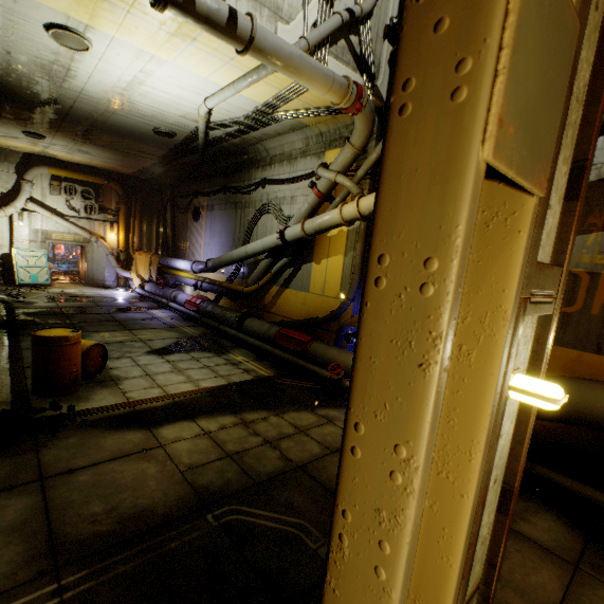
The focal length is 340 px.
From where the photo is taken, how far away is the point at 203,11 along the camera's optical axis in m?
5.32

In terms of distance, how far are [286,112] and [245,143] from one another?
3.73 m

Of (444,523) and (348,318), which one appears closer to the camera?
(444,523)

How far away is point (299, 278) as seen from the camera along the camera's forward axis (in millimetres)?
11682

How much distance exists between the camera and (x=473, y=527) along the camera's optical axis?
1.32 m

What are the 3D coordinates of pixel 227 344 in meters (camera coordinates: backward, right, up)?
(-11.18, -2.49, -1.43)

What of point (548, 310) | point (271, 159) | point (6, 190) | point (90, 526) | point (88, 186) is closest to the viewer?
point (548, 310)

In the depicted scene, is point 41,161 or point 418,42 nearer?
point 418,42

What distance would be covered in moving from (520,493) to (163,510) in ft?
16.4

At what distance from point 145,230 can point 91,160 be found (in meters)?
4.89

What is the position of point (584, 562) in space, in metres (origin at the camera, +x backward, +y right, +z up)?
(-3.92, 3.20, -2.96)

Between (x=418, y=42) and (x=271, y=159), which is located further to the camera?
(x=271, y=159)

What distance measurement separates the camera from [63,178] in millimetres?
19143

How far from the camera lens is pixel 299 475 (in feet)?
15.8

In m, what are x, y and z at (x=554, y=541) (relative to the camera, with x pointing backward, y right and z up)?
(-4.18, 3.07, -2.91)

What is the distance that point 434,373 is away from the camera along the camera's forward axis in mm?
821

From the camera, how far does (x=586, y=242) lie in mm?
6162

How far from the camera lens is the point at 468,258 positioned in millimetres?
824

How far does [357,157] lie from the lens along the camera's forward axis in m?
9.28

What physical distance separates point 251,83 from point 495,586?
29.8ft

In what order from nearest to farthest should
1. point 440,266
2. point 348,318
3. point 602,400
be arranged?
1. point 440,266
2. point 602,400
3. point 348,318

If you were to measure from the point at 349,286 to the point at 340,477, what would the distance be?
30.1ft

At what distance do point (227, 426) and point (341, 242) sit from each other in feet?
21.1
